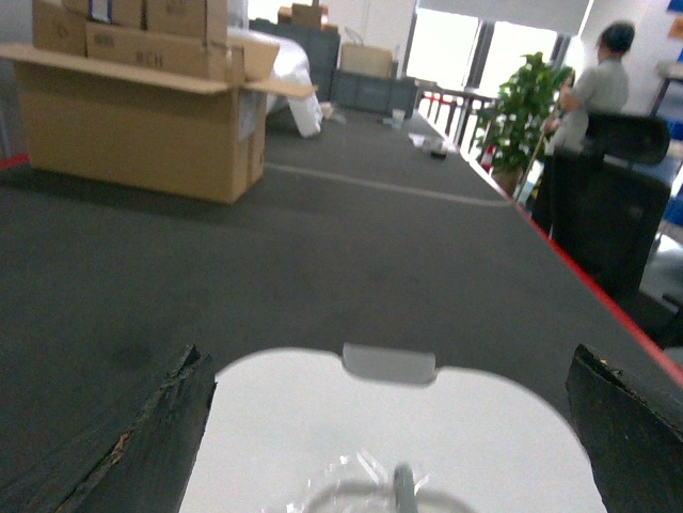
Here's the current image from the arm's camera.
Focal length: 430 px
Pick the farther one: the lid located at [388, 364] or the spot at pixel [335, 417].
the lid located at [388, 364]
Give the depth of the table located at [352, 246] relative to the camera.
approximately 0.873 m
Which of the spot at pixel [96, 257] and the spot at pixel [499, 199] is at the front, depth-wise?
the spot at pixel [96, 257]
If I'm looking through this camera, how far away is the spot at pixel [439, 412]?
approximately 0.265 m
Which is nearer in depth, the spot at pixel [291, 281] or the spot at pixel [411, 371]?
the spot at pixel [411, 371]
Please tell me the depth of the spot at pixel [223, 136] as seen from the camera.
approximately 0.882 m
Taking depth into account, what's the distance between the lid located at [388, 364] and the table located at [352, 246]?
approximately 0.589 m
